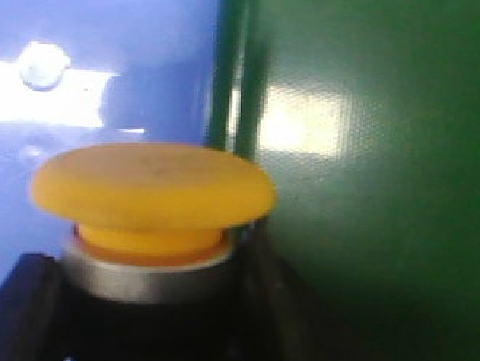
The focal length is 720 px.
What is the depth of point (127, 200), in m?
0.111
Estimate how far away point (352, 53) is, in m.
0.155
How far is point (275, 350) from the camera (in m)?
0.094
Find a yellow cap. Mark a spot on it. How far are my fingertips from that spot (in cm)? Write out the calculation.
Where the fingertips would meet: pixel (148, 348), depth ≈ 11.6 cm
Yellow cap: pixel (145, 202), depth ≈ 11.0 cm
Ahead = object depth - fingertip depth = 11.0 - 11.6 = -0.6 cm
Right of the fingertips ≈ -0.1 cm
Down from the fingertips ≈ -2.4 cm
Straight-line distance = √(ahead² + right² + down²) = √((-0.6)² + (-0.1)² + (-2.4)²) = 2.5 cm
